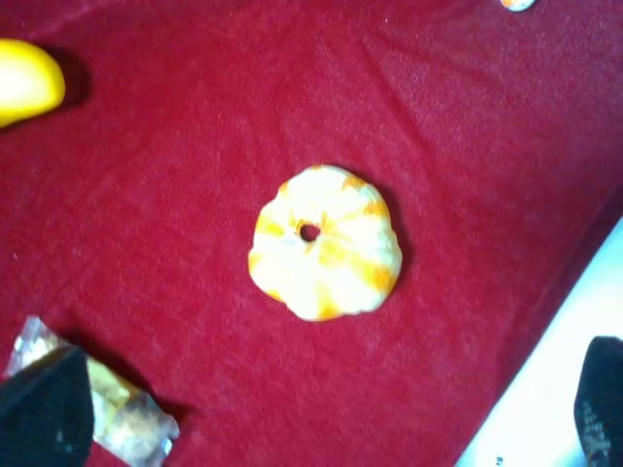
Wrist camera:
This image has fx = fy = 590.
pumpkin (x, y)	(324,243)
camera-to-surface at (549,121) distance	44.3 centimeters.
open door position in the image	Not in this picture.
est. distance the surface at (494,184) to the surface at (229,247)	20.5 centimeters.
